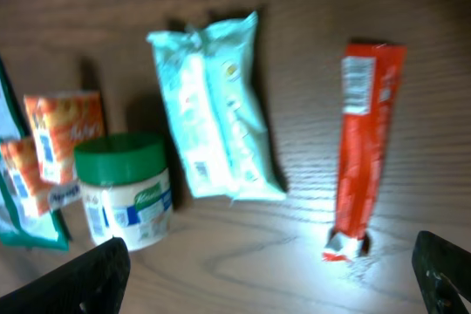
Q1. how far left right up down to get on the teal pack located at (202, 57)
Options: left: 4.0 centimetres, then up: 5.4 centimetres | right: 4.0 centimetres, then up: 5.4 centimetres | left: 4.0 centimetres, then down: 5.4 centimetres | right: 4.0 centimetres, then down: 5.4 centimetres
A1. left: 4.0 centimetres, then up: 5.4 centimetres

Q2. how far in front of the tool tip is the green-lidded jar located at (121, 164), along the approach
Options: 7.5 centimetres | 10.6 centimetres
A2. 10.6 centimetres

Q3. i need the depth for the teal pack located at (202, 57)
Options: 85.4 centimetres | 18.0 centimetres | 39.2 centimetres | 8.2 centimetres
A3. 18.0 centimetres

